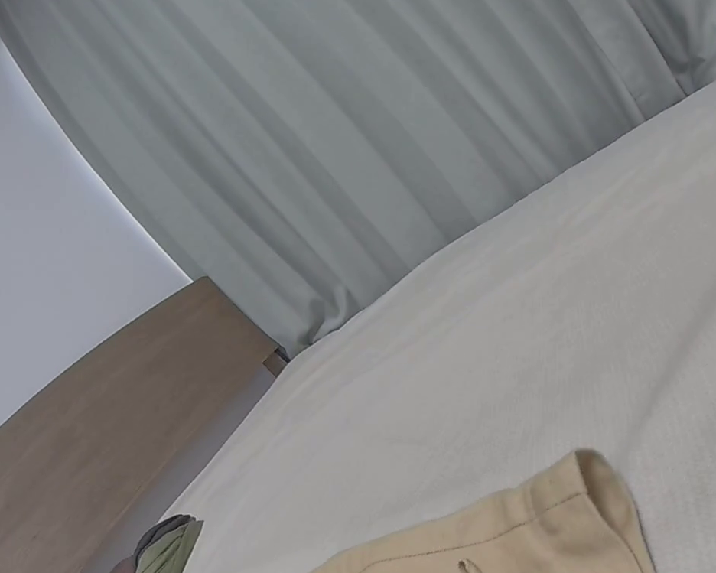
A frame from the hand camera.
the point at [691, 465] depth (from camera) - 81 mm.
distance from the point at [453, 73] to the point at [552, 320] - 888 mm.
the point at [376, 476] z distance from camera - 251 mm.
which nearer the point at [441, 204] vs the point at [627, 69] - The point at [627, 69].
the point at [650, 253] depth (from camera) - 224 mm.
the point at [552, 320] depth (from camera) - 250 mm.
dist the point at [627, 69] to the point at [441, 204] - 582 mm.
